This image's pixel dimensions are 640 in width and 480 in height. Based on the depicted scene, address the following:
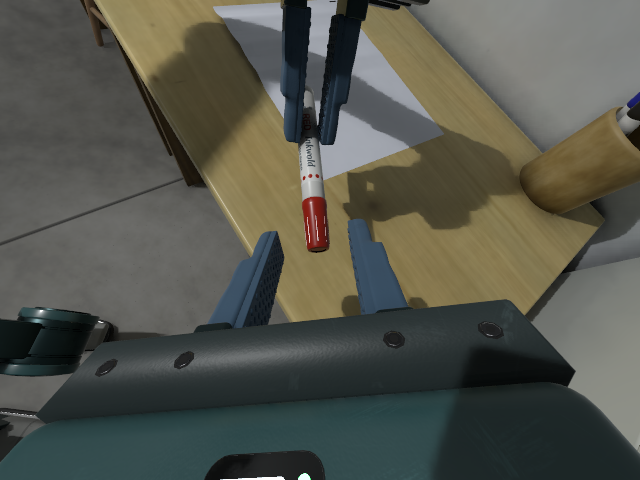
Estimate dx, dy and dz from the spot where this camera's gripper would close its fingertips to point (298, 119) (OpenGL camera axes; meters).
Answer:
(-0.012, 0.084, -0.023)

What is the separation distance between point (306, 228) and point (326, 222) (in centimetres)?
1.4

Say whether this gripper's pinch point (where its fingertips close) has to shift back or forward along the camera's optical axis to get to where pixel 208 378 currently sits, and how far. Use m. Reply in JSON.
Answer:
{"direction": "back", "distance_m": 0.097}

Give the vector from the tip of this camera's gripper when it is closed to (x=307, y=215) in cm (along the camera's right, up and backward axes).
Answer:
(-0.5, 1.6, -1.7)

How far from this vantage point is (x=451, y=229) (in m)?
0.300

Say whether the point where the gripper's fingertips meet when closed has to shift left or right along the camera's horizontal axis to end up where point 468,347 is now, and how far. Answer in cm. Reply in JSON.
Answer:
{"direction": "right", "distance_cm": 3.4}

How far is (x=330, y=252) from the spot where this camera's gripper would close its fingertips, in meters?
0.102

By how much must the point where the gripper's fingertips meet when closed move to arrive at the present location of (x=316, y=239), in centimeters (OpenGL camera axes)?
(0.1, 0.0, -1.0)

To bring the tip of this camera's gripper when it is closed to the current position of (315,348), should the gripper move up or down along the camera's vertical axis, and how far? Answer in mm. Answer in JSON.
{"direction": "down", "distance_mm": 25}

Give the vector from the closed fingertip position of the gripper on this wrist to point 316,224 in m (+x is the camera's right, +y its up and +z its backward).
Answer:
(0.001, 0.010, -0.012)

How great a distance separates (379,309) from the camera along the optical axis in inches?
3.20

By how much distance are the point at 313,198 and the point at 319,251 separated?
0.119 ft

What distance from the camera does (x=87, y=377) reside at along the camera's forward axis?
0.202 ft

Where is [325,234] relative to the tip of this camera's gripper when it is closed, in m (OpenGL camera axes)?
(0.007, 0.003, -0.013)

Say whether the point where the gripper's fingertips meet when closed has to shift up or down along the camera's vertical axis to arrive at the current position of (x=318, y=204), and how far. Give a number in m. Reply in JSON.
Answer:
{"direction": "up", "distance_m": 0.024}

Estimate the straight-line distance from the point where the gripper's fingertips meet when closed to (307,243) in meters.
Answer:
0.015

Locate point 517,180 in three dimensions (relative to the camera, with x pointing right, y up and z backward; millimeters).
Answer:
(284, 85, -362)

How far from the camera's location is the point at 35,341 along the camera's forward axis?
38.7 cm

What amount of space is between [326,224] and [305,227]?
0.047 ft

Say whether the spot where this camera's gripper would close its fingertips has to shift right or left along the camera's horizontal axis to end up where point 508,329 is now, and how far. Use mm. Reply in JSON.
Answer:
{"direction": "right", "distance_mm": 44}
